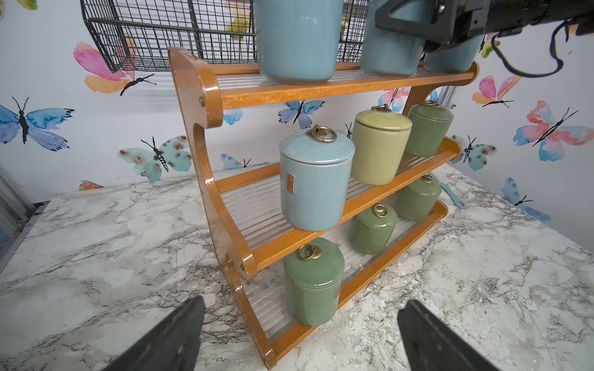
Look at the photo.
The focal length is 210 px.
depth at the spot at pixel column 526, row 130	0.595 m
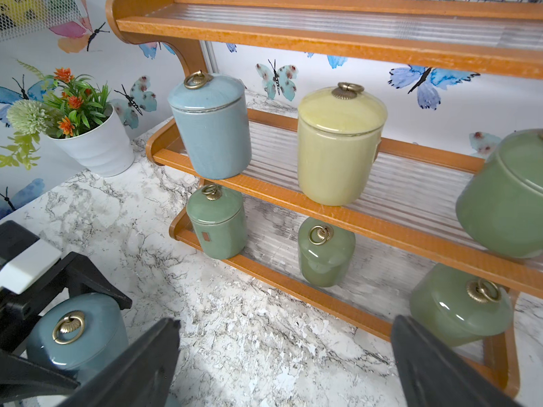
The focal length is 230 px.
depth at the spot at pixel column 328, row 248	0.274 m
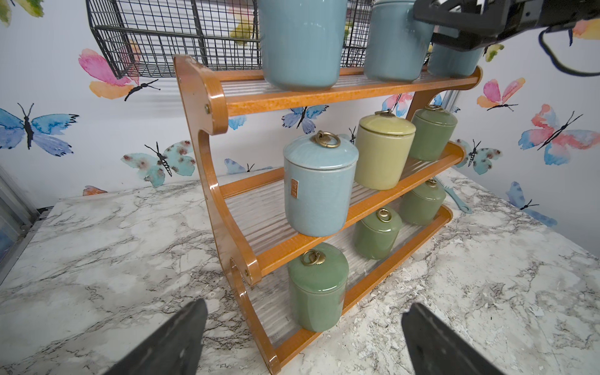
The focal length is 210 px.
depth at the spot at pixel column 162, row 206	0.470 m
